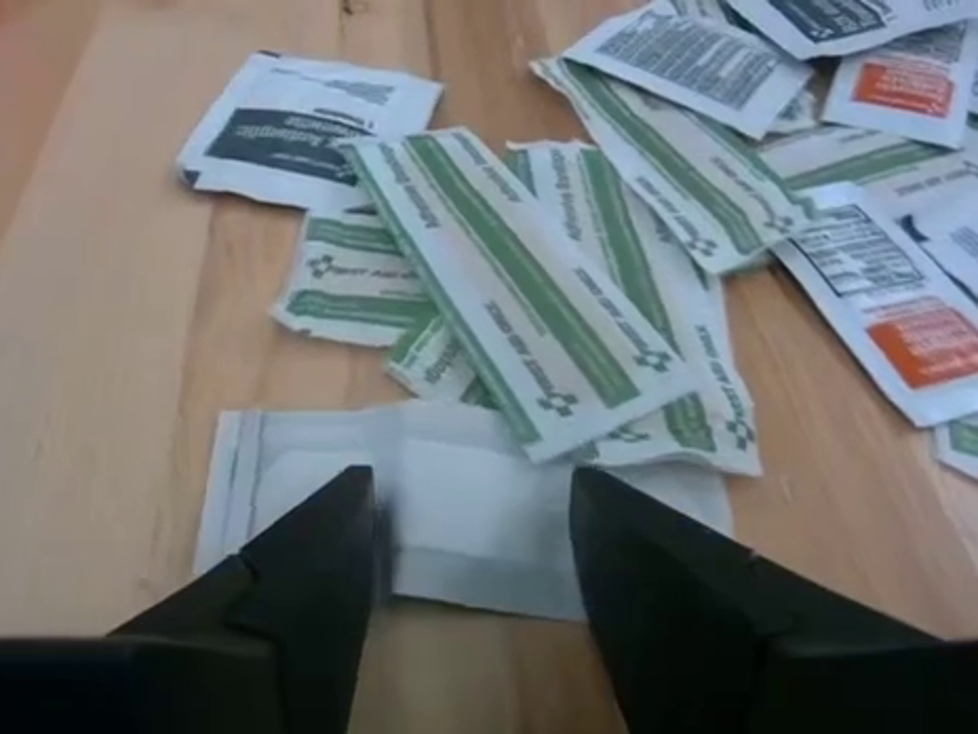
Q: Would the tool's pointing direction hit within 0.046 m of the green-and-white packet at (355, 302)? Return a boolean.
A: true
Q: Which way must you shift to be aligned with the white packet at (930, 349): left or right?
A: right
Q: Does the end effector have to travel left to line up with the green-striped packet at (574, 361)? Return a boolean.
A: false
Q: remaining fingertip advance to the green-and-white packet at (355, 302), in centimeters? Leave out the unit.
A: 2
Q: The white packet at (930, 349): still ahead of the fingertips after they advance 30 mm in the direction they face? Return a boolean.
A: false
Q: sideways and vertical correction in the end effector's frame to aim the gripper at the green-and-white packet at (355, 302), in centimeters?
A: left: 2, up: 3
